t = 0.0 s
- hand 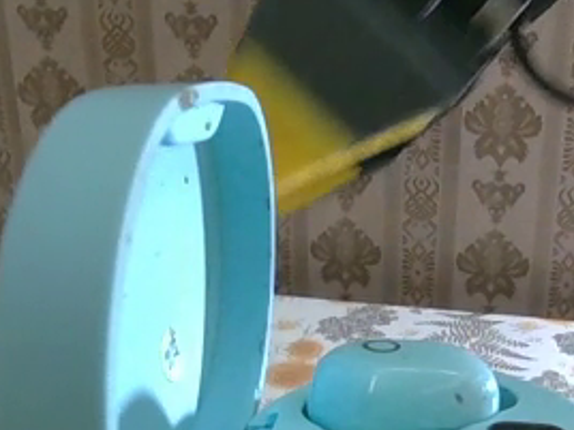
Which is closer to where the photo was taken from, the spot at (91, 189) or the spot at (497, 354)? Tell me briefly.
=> Closer: the spot at (91, 189)
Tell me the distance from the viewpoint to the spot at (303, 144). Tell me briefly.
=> Around 0.199m.
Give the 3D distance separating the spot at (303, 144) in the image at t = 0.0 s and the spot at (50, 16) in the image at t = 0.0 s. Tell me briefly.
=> I get 0.665m.
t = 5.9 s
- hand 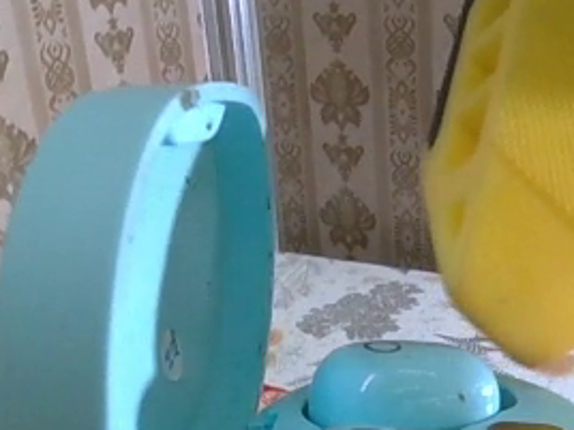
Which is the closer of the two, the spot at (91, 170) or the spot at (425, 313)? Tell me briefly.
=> The closer one is the spot at (91, 170).
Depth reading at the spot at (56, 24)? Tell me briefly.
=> The spot at (56, 24) sits about 0.732m away.
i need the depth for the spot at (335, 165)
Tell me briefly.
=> Around 0.898m.
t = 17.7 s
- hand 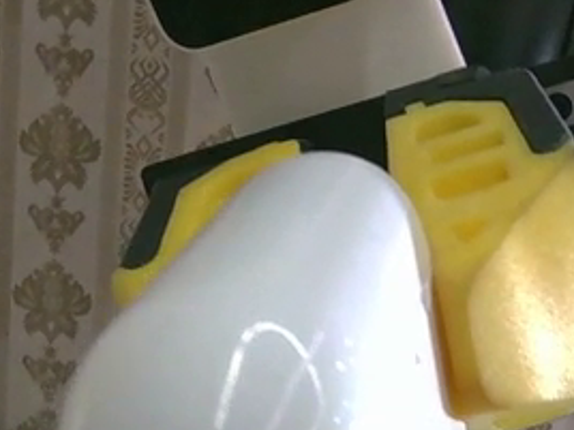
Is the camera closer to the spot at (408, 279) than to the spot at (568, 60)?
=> Yes
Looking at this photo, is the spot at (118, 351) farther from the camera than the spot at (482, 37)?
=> No
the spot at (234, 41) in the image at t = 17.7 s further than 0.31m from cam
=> No
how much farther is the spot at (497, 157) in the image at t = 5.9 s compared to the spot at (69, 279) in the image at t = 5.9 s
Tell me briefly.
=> The spot at (497, 157) in the image at t = 5.9 s is farther by 0.049m.
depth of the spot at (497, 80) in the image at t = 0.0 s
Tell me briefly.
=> Estimated at 0.708m.
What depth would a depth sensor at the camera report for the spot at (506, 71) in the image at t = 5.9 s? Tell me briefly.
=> Looks like 0.107m.
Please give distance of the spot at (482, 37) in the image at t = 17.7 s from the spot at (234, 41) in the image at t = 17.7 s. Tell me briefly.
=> Somewhere around 0.083m.
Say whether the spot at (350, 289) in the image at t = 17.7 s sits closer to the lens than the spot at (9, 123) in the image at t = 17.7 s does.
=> Yes
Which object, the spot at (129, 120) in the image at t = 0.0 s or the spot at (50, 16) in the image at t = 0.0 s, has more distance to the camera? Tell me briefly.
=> The spot at (50, 16) in the image at t = 0.0 s lies farther out.
